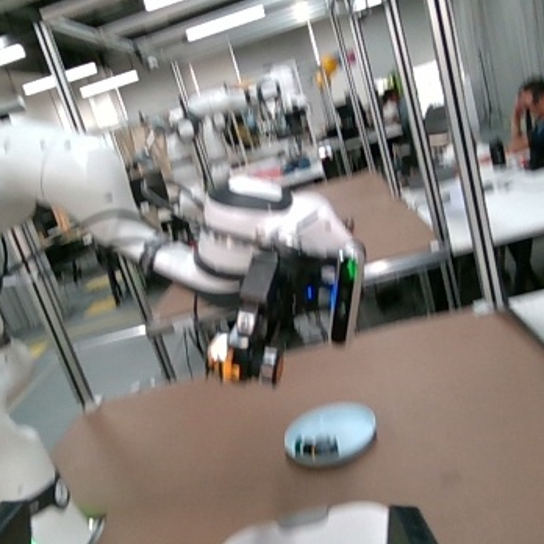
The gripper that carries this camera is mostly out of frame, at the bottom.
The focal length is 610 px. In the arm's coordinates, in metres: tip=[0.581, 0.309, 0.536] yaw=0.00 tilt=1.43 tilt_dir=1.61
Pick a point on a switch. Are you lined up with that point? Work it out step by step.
Switch: pixel (239, 360)
Going straight down, the gripper lands: below the image
Offset right in the image ~ -0.033 m
Offset up in the image ~ 0.413 m
Image right, in the arm's axes = (cos(yaw), sin(yaw)) = (cos(0.00), sin(0.00)) = (1.000, 0.000)
Image up, in the arm's axes = (-sin(yaw), cos(yaw)) = (0.000, 1.000)
Move = offset right * image right + offset up * image up = -0.033 * (1.000, 0.000) + 0.413 * (0.000, 1.000) = (-0.033, 0.413) m
Target = tip + move = (0.581, 0.309) + (-0.033, 0.413) = (0.548, 0.722) m
Distance to move = sqrt((-0.033)**2 + 0.413**2) = 0.414 m
Lined up (within 0.02 m)? 0.414 >= 0.02, so no
